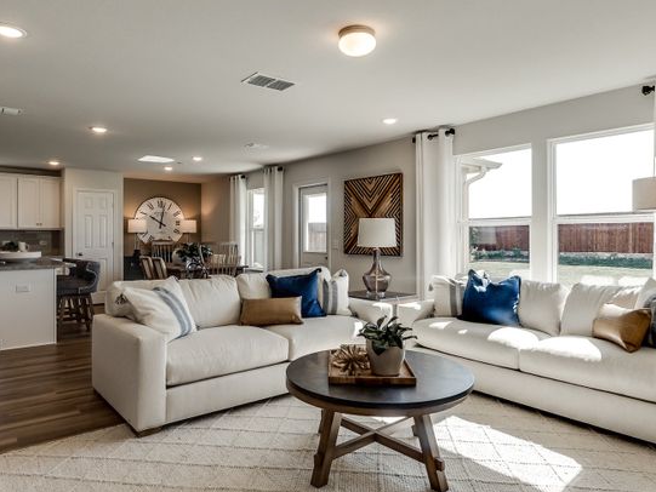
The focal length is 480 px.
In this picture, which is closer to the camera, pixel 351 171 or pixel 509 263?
pixel 509 263

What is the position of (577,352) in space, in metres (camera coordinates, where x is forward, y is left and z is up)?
(3.20, -1.59, -0.67)

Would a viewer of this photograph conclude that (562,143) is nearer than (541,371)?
No

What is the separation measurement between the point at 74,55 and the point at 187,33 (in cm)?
91

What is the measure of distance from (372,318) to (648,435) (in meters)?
2.06

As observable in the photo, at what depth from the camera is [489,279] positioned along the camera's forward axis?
426 centimetres

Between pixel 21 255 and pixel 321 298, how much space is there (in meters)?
4.50

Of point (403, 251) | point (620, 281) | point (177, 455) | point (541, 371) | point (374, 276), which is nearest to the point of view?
point (177, 455)

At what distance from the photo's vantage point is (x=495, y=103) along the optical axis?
4.47 metres

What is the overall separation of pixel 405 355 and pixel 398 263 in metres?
3.12

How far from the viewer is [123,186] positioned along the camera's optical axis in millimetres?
9112

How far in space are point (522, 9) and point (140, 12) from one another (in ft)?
6.81

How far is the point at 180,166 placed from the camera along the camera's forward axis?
8.33 metres

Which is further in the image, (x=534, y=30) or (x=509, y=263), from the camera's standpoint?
(x=509, y=263)

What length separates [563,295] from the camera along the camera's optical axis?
386 centimetres

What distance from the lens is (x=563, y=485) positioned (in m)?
2.50

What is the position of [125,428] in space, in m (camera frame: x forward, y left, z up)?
(3.09, 1.30, -1.15)

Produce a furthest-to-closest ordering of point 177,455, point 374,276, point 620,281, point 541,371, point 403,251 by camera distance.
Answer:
point 403,251, point 374,276, point 620,281, point 541,371, point 177,455

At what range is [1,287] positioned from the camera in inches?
198

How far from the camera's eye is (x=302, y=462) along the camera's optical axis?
2.66 m

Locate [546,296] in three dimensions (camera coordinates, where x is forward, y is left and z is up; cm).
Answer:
(388, -171, -38)

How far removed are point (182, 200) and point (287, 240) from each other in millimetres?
3870

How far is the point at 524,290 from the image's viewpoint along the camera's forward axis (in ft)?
13.2
